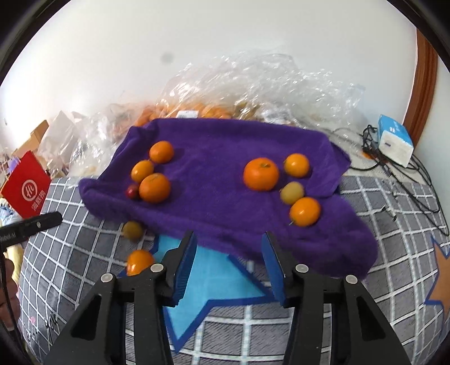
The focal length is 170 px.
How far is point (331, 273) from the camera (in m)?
0.14
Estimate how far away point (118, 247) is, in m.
0.18
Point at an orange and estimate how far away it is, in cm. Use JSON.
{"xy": [138, 262], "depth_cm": 14.3}
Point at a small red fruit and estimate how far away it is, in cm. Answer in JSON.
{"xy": [131, 191], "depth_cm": 20.8}
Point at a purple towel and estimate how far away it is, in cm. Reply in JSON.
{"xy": [219, 180], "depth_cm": 23.3}
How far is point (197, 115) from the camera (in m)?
0.32
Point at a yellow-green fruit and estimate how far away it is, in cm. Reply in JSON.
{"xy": [292, 192], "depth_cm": 18.5}
